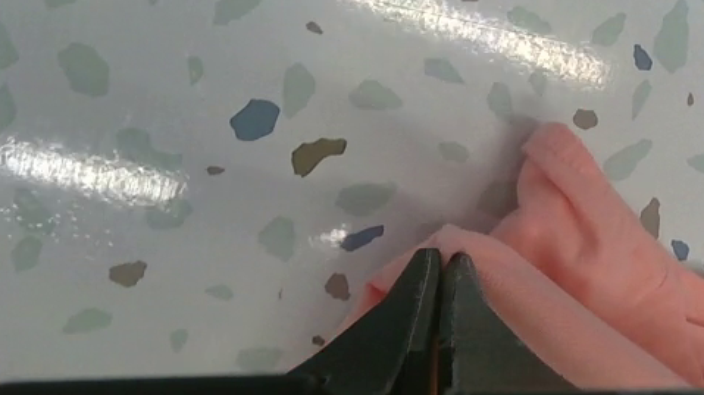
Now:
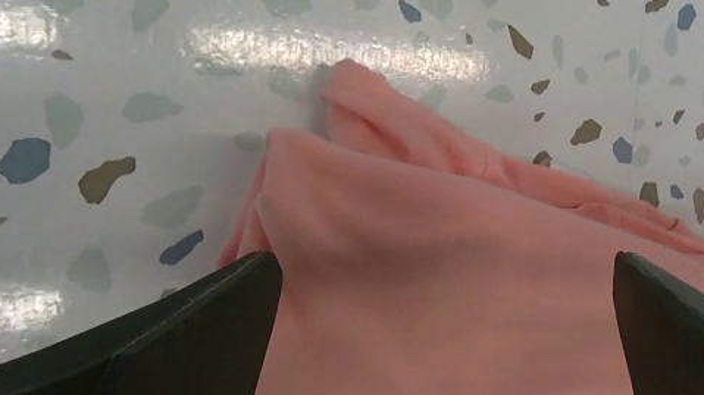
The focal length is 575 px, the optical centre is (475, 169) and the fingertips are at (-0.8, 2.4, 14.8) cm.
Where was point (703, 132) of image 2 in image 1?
out of view
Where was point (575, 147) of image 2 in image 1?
out of view
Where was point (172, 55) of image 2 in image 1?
[409, 49]
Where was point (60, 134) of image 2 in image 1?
[291, 103]
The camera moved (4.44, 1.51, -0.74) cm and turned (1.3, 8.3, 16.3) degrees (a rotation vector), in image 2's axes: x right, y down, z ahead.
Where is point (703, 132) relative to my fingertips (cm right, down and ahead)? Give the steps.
In image 1: out of view, so can't triangulate
Estimated depth ≈ 31.9 cm
Right of the camera = (x - centre x) * depth / focal length = (703 - 475) * 31.9 / 575 = 12.6 cm
Down from the camera = (y - centre y) * depth / focal length = (132 - 169) * 31.9 / 575 = -2.1 cm
Offset = (right, down, depth) - fingertips = (12.6, -2.1, 31.9) - (-0.8, 2.4, 14.8) = (13.4, -4.5, 17.1) cm
Would closing now pinch that exact spot? no
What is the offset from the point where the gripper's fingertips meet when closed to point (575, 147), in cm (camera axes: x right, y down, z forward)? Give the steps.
In image 1: out of view, so can't triangulate
Estimated depth ≈ 27.8 cm
Right of the camera = (x - centre x) * depth / focal length = (575 - 475) * 27.8 / 575 = 4.8 cm
Down from the camera = (y - centre y) * depth / focal length = (147 - 169) * 27.8 / 575 = -1.1 cm
Offset = (right, down, depth) - fingertips = (4.8, -1.1, 27.8) - (-0.8, 2.4, 14.8) = (5.6, -3.5, 13.0) cm
Would closing now pinch that exact spot? no
